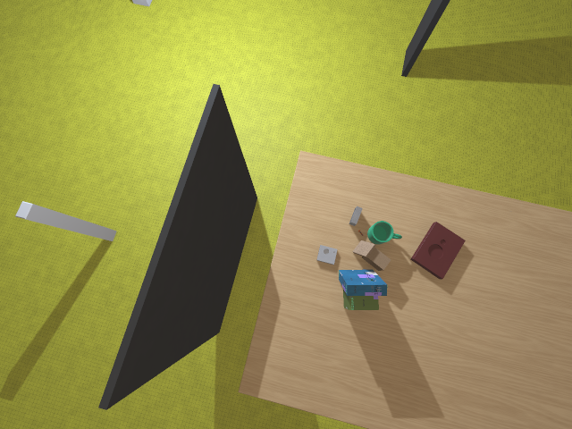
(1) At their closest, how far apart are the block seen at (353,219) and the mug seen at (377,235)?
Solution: Around 2 inches.
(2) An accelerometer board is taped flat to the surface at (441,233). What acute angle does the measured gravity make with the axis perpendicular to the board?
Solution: Around 0°.
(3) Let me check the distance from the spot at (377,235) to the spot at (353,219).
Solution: Around 4 inches.
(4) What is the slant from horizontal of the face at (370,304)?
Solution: Around 0°.
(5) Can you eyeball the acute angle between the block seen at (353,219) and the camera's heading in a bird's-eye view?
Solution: Around 24°.
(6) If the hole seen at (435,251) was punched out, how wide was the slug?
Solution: Around 2 inches.
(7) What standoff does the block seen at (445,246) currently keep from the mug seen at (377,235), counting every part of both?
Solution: Around 3 inches.
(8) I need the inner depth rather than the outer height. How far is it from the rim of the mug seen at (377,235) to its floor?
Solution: Around 2 inches.
